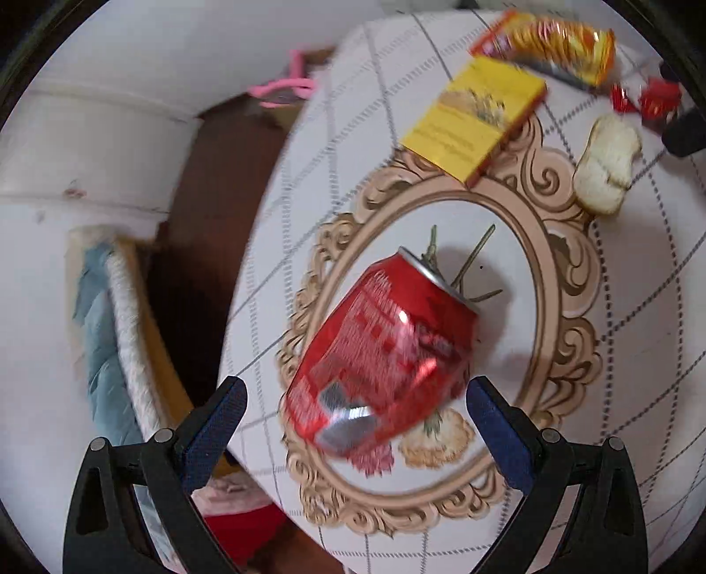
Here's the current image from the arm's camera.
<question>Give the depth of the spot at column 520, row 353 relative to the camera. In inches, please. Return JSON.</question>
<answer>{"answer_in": 4.5}</answer>
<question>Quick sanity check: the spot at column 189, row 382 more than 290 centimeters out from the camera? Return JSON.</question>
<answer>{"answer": false}</answer>
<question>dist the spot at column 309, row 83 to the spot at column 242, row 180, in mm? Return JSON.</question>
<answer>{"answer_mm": 607}</answer>
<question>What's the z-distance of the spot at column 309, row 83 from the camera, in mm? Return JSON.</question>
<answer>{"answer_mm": 585}</answer>
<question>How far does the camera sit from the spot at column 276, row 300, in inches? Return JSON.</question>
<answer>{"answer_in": 8.4}</answer>
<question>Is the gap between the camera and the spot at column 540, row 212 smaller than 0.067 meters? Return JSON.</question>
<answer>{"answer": false}</answer>
